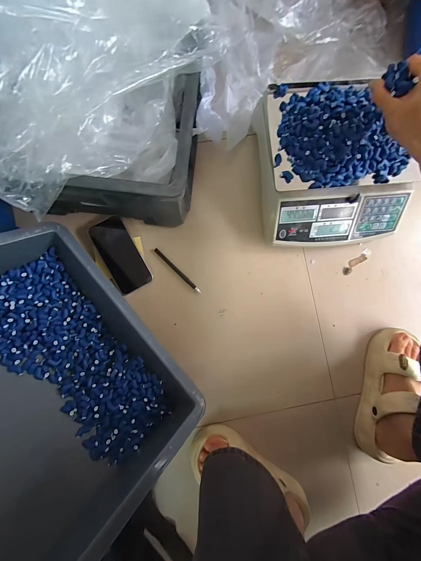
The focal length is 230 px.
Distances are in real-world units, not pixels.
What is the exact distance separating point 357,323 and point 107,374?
1.683ft

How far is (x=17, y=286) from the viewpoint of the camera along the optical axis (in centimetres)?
39.9

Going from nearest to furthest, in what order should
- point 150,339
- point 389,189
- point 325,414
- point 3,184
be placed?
point 3,184 → point 150,339 → point 389,189 → point 325,414

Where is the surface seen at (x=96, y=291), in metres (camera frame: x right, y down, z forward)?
(-0.206, 0.021, 0.413)

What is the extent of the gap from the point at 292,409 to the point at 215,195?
19.87 inches

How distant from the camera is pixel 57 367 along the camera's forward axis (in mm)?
398

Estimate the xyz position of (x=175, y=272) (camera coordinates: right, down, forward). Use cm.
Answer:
(-7.5, -1.6, 49.3)

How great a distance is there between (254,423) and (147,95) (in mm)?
670

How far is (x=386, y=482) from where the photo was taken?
0.461 metres

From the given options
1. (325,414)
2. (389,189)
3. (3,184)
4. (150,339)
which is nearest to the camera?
(3,184)

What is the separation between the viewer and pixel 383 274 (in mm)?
506

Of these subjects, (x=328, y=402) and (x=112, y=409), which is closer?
(x=112, y=409)

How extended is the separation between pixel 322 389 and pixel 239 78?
69.3 centimetres

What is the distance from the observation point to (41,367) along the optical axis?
1.286ft

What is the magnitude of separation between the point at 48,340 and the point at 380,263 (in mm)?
682

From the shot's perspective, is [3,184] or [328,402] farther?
[328,402]

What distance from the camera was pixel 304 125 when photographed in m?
0.389

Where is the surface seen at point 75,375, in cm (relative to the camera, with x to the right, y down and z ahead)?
(-23.4, 16.5, 39.8)

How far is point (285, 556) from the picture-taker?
0.237 meters

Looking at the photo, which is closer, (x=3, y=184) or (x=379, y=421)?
(x=3, y=184)

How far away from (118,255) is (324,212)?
21.29 inches

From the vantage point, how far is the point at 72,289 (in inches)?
17.08

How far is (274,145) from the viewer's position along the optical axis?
0.405 m
